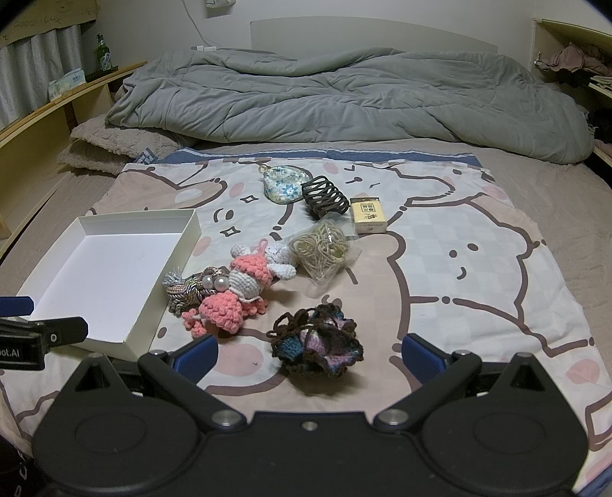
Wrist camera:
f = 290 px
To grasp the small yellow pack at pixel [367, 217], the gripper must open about 5.3 centimetres.
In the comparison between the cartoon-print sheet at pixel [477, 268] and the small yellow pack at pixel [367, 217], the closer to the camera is the cartoon-print sheet.
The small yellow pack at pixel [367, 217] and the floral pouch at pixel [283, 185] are 17.3 centimetres apart.
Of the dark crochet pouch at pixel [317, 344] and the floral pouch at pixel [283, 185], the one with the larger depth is the floral pouch.
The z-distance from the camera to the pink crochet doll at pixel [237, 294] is 32.0 centimetres.
